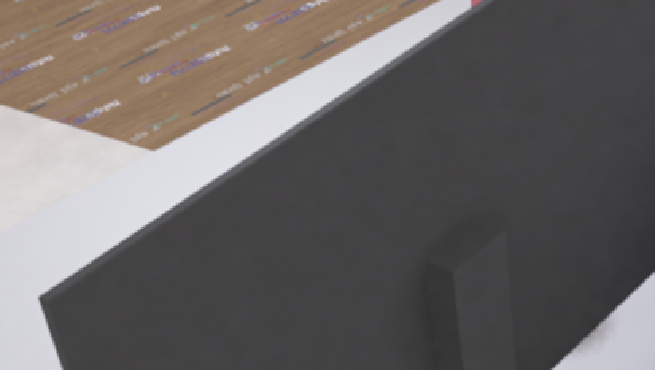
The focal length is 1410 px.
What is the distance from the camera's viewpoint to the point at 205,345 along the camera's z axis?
0.810 meters

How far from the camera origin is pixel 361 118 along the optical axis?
0.841 metres

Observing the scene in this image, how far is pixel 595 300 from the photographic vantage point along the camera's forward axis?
113.9 cm

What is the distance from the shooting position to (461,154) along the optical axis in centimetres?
93.0

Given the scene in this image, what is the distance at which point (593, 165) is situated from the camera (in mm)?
1062

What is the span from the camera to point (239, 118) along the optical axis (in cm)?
162.4

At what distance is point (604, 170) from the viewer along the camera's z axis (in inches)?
42.40

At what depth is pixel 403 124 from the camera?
34.34 inches
